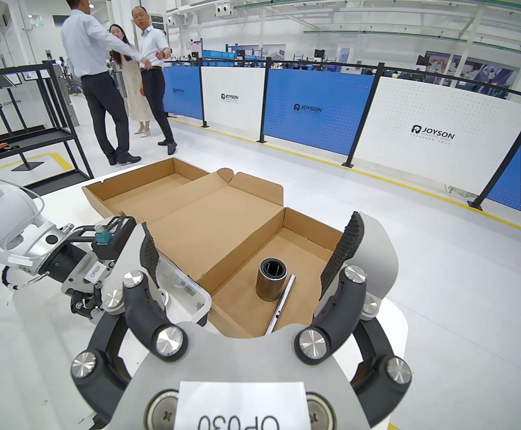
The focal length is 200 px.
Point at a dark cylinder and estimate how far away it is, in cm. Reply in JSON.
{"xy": [270, 280], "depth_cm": 33.9}
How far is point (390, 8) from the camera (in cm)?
286.2
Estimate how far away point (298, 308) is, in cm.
36.7
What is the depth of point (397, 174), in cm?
237.3
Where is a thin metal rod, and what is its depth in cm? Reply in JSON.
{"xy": [281, 303], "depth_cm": 36.3}
